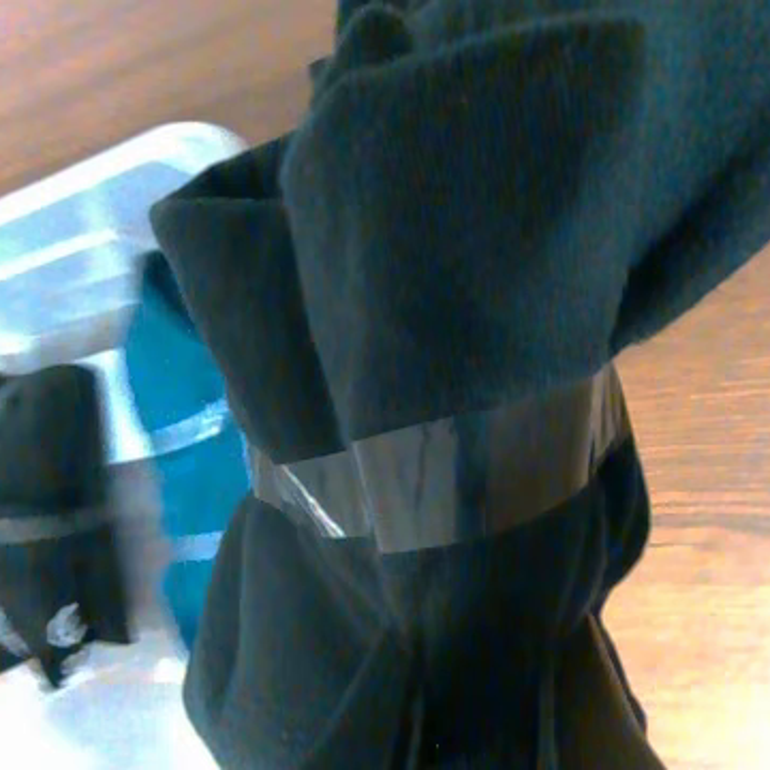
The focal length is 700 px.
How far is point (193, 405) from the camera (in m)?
0.329
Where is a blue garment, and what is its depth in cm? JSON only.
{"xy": [174, 371], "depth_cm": 33.2}
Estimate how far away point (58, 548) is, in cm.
40.0
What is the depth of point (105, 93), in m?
0.443
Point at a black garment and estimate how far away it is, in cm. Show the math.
Pixel: (31, 574)
Opposite edges: (4, 378), (45, 679)
Size in the image = sqrt((45 - 4)^2 + (679 - 378)^2) = 304 px
Physical size ≈ 18.3 cm
Depth = focal length * physical size / size in the image = 700 * 18.3 / 304 = 42.1 cm
